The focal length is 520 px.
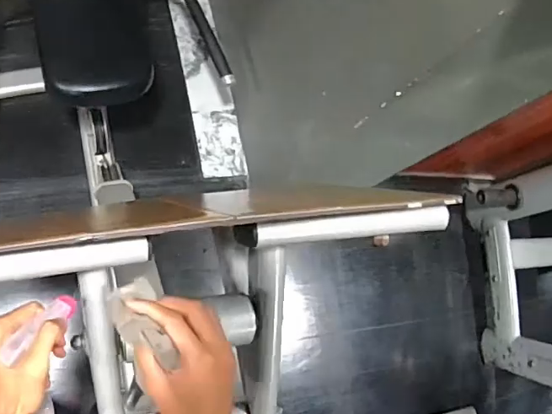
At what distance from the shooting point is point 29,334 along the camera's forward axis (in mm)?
369

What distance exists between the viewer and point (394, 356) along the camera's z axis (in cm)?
154.2

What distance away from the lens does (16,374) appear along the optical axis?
13.84 inches

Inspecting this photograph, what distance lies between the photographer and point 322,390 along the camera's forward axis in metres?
1.425

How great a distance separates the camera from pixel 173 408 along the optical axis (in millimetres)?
412

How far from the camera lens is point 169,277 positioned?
1323 mm

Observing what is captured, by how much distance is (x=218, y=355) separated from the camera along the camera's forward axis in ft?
1.403

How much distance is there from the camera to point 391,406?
1.488 meters
